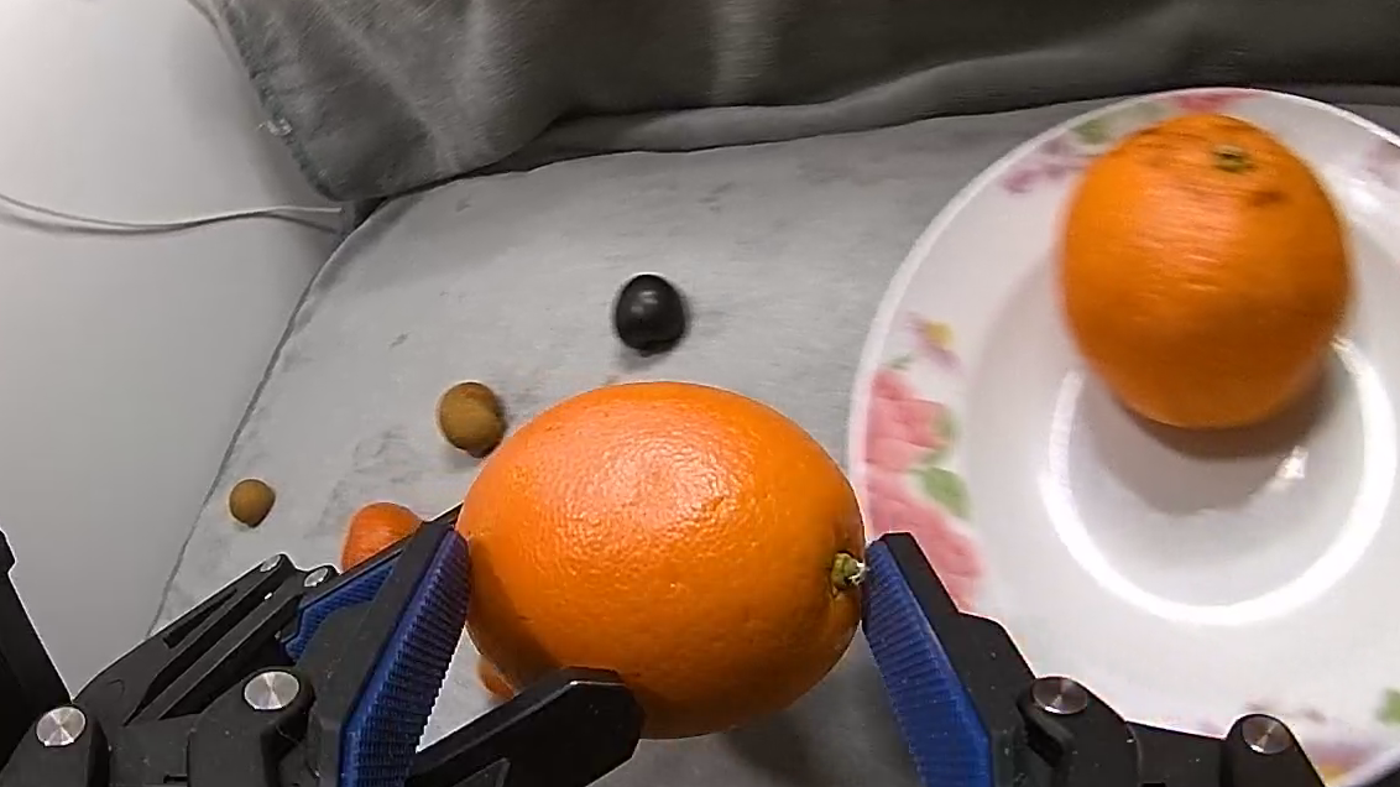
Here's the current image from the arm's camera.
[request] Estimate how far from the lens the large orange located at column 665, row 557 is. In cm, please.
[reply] 10.6 cm
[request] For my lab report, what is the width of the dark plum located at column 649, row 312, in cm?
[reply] 2.9 cm
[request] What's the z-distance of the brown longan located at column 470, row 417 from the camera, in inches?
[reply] 11.7 in
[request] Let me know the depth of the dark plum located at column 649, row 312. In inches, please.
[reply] 10.6 in
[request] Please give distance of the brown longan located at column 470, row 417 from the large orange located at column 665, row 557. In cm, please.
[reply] 20.6 cm
